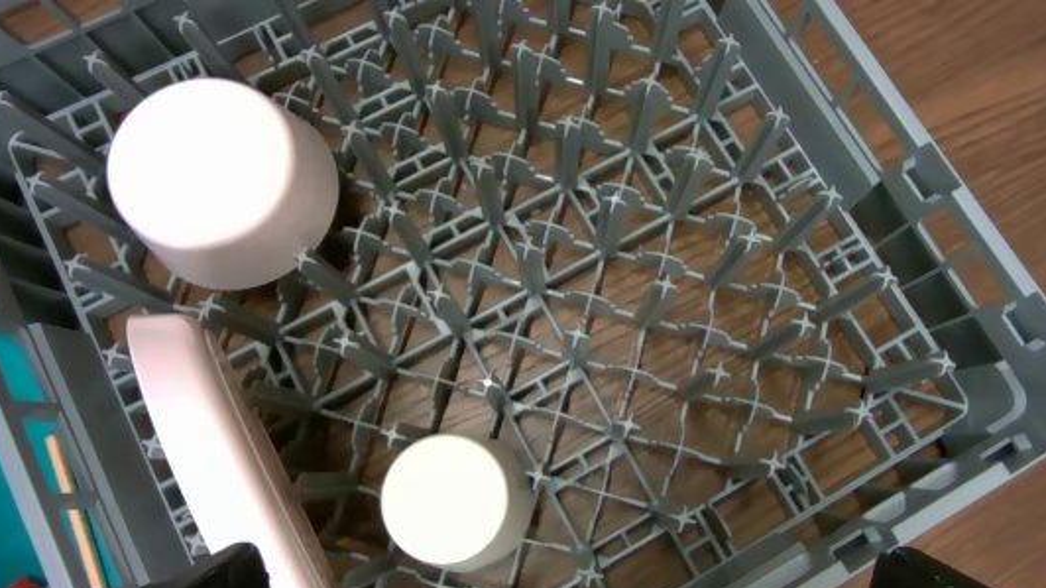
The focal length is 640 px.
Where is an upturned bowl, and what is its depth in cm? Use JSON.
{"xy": [221, 177], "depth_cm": 33.4}
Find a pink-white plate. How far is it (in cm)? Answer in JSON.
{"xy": [242, 494], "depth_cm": 21.4}
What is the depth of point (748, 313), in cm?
41.3
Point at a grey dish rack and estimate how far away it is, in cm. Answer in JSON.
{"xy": [970, 394], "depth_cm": 38.9}
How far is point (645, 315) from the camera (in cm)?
39.1
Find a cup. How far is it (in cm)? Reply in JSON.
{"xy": [453, 502], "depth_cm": 28.7}
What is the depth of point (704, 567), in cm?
38.2
